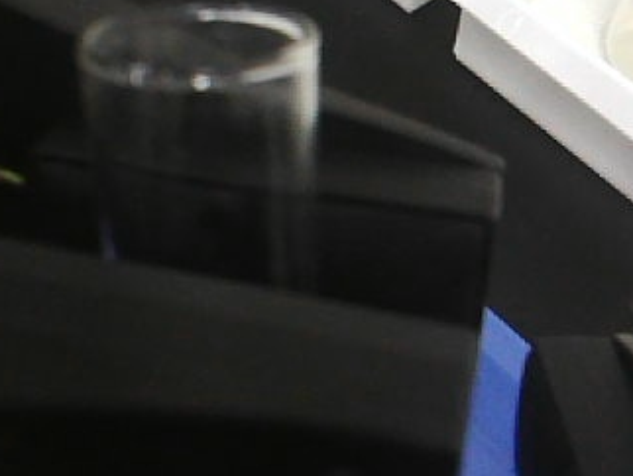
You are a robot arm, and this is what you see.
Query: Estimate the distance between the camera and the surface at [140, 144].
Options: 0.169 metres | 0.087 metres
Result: 0.087 metres
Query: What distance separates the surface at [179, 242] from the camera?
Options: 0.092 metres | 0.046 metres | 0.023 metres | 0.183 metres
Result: 0.092 metres
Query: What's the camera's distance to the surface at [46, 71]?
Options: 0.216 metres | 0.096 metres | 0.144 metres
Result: 0.096 metres
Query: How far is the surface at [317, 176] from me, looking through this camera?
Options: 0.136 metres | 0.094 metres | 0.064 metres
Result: 0.094 metres
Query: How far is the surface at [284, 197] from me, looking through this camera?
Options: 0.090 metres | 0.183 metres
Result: 0.090 metres
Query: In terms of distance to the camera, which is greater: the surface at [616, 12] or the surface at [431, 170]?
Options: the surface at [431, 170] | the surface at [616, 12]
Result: the surface at [616, 12]
